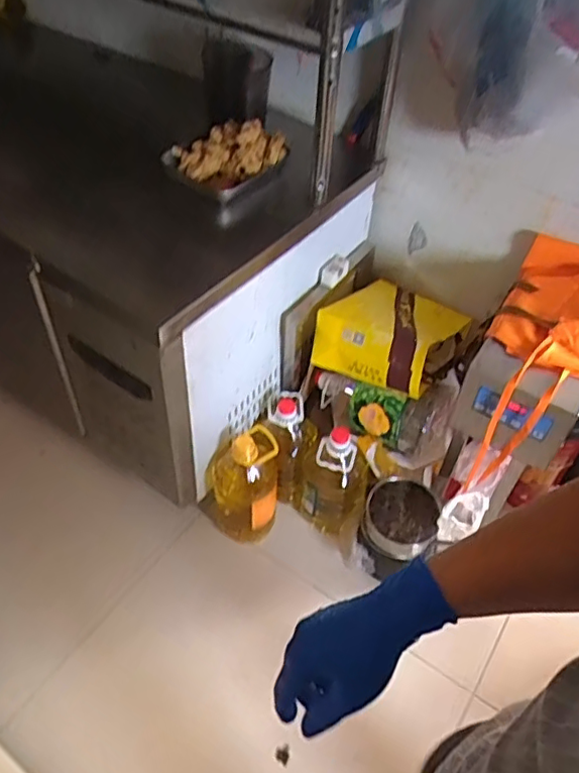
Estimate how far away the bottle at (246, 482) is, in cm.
154.8
